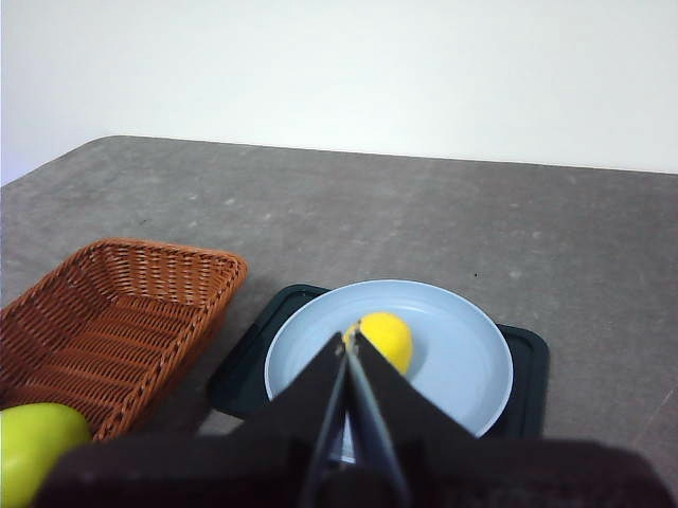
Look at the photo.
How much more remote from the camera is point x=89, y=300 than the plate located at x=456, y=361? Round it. My estimate is 9 cm.
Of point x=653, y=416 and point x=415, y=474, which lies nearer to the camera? Point x=415, y=474 is nearer.
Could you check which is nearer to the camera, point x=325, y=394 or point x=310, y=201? Point x=325, y=394, by the look of it.
